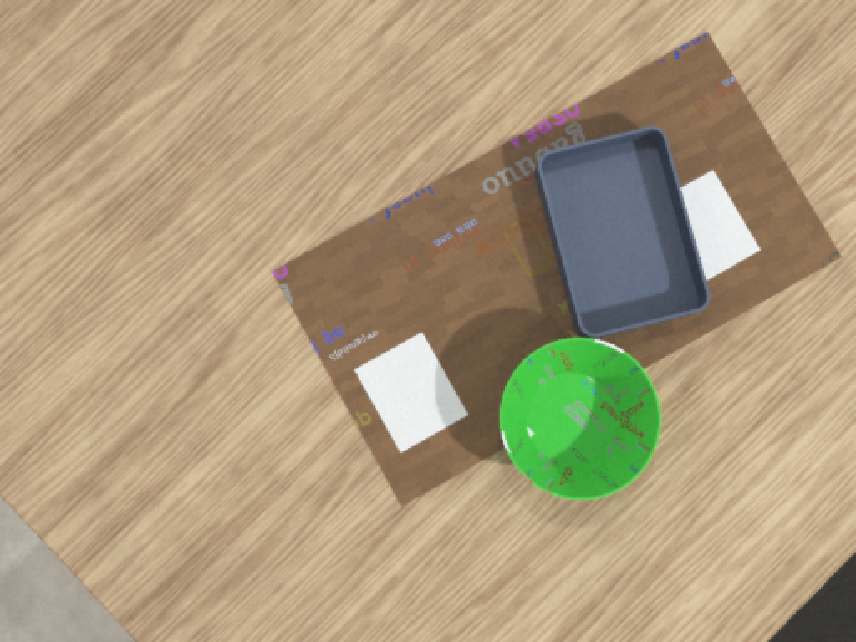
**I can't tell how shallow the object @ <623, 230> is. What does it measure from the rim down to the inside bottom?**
roughly 0.029 meters

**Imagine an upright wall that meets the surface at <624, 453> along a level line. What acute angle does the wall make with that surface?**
roughly 26°

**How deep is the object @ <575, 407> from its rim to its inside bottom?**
roughly 0.051 meters

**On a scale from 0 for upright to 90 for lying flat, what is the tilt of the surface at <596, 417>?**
roughly 90°

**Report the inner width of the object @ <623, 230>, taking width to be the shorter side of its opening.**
roughly 0.108 meters

